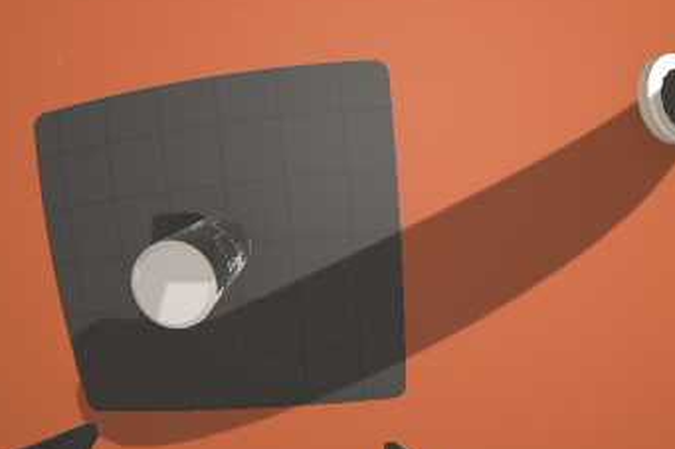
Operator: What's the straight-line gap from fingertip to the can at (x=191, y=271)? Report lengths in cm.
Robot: 12.6 centimeters
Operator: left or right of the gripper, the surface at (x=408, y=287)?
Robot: right
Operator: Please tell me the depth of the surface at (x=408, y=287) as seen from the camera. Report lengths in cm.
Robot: 39.4 centimeters
